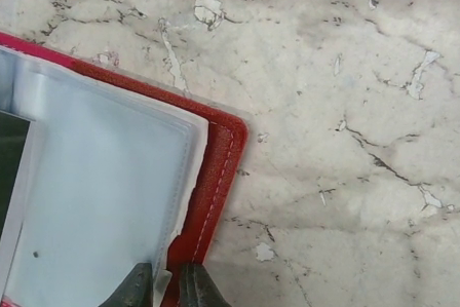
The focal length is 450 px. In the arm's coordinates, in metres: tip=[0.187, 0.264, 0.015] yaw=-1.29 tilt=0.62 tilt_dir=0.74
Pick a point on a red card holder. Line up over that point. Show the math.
Red card holder: pixel (226, 138)
Where the gripper would land: (170, 270)
Error right in the image ≈ 0.017 m
Error up in the image ≈ 0.045 m
Image right, in the arm's axes = (cos(yaw), sin(yaw)) = (cos(-1.29), sin(-1.29)) = (0.277, -0.961)
Image up, in the arm's axes = (-sin(yaw), cos(yaw)) = (0.961, 0.277)
Move = error right × image right + error up × image up = 0.017 × (0.277, -0.961) + 0.045 × (0.961, 0.277) = (0.048, -0.004) m
Target = tip + move = (0.187, 0.264) + (0.048, -0.004) = (0.235, 0.260) m
Distance to move = √(0.048² + (-0.004)²) = 0.048 m
Already lined up (within 0.02 m)? 0.048 ≥ 0.02, so no
